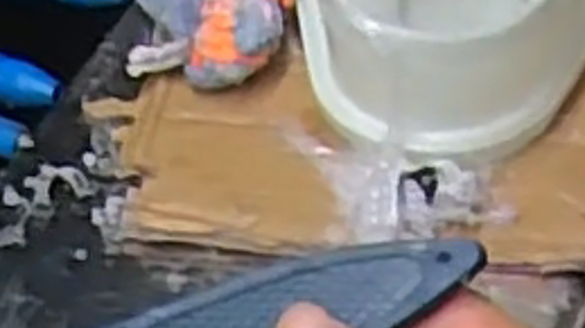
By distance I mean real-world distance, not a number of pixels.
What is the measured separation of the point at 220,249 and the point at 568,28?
0.501ft

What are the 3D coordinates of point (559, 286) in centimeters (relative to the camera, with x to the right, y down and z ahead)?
(9.3, 4.3, 47.5)

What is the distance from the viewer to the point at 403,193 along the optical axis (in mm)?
478

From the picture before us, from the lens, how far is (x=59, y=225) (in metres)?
0.509

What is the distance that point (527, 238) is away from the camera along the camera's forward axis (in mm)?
476

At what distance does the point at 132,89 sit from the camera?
21.56 inches

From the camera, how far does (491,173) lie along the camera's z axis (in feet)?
1.637

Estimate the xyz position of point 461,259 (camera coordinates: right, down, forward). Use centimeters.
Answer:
(4.6, 2.6, 36.9)

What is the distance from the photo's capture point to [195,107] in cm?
53.0

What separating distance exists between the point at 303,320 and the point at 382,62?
133mm

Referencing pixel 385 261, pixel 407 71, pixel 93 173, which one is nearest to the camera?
pixel 385 261

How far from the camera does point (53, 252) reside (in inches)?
19.63

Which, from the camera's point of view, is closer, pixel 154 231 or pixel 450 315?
pixel 450 315

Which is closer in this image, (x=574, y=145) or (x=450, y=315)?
(x=450, y=315)

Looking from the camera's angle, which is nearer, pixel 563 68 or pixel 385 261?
pixel 385 261

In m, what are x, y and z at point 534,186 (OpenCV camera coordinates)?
(0.088, 0.008, 0.495)

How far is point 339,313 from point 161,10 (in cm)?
21.4

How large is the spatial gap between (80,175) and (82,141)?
0.063ft

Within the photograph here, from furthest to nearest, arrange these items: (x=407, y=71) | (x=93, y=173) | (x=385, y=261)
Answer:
(x=93, y=173)
(x=407, y=71)
(x=385, y=261)

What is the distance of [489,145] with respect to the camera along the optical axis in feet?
1.637

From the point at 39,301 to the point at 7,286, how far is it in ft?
0.049

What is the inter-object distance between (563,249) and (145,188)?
0.155 meters

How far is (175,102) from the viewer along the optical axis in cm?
53.4
